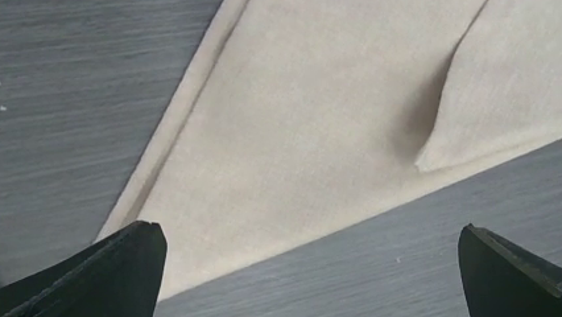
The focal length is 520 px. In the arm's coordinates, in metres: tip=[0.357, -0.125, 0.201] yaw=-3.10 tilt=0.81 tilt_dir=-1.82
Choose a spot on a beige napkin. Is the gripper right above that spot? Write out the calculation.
Beige napkin: at (436, 15)
Spot straight below the gripper: (228, 171)
Offset right in the image ≈ 0.140 m
Offset up in the image ≈ 0.102 m
Image right, in the arm's axes = (cos(yaw), sin(yaw)) = (cos(-3.10), sin(-3.10)) = (-0.999, -0.042)
Image up, in the arm's axes = (-sin(yaw), cos(yaw)) = (0.042, -0.999)
Move = offset right × image right + offset up × image up = 0.140 × (-0.999, -0.042) + 0.102 × (0.042, -0.999) = (-0.136, -0.108) m
New position = tip + move = (0.357, -0.125) + (-0.136, -0.108) = (0.221, -0.233) m
Distance to move = √((-0.136)² + (-0.108)²) = 0.174 m
Lined up (within 0.02 m)? 0.174 ≥ 0.02, so no
